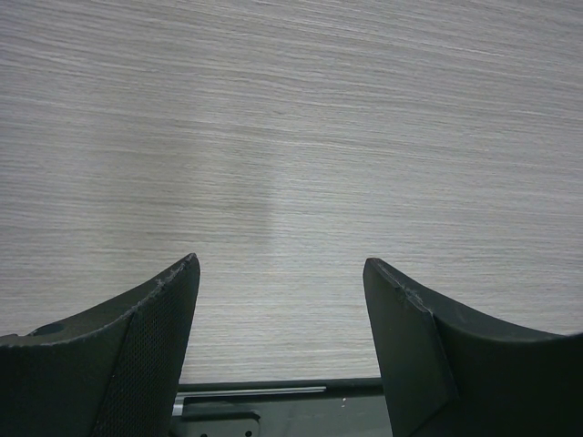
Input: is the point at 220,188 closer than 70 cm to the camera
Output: yes
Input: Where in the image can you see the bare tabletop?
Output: 291,137
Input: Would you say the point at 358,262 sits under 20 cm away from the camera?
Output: no
